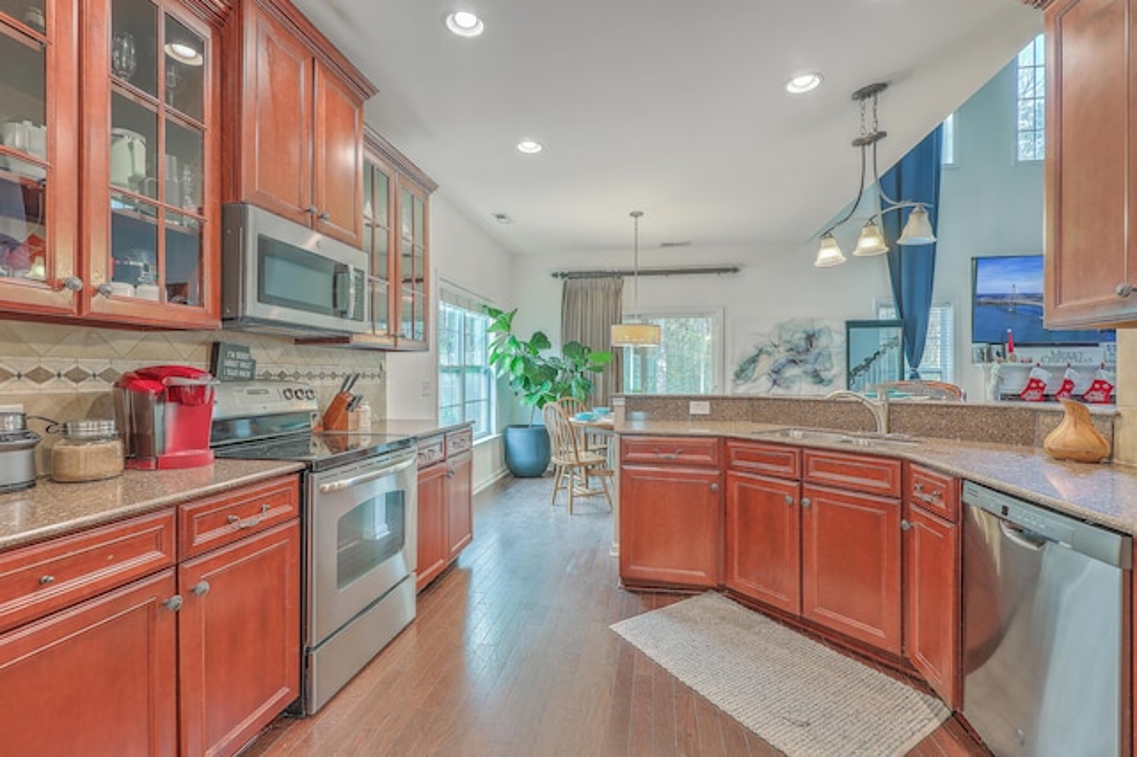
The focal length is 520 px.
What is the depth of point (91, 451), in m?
1.471
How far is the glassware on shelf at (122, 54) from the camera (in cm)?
157.8
